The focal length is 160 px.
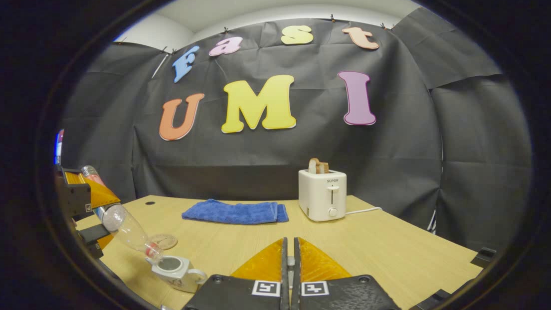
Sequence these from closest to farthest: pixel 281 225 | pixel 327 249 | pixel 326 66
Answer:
pixel 327 249 → pixel 281 225 → pixel 326 66

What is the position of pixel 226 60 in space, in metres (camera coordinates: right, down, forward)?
(-0.314, -0.685, 0.845)

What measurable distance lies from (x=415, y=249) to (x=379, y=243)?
0.095 meters

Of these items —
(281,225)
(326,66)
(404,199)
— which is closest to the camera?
(281,225)

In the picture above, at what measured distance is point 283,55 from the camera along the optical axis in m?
0.783

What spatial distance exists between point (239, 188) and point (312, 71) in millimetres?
770

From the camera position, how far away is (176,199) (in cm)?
78.0

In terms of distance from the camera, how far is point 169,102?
87.5 cm

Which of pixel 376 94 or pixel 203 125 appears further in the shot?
pixel 203 125

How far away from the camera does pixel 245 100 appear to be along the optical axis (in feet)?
2.586

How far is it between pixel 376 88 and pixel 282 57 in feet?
1.730

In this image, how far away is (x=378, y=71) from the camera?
0.633 m

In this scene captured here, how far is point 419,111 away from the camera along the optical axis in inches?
22.07

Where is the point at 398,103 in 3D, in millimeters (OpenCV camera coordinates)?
(582, -319, 606)

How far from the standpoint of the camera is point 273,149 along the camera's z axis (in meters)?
0.747

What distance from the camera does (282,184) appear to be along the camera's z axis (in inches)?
29.38

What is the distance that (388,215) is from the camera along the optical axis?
1.448 feet

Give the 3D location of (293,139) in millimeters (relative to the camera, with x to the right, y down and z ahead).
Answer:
(79, -81, 727)

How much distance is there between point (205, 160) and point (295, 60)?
770 millimetres

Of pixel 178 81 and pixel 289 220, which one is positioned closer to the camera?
pixel 289 220

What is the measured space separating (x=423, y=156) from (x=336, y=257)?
704 mm

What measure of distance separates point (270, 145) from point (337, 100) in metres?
0.390

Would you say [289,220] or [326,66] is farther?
[326,66]
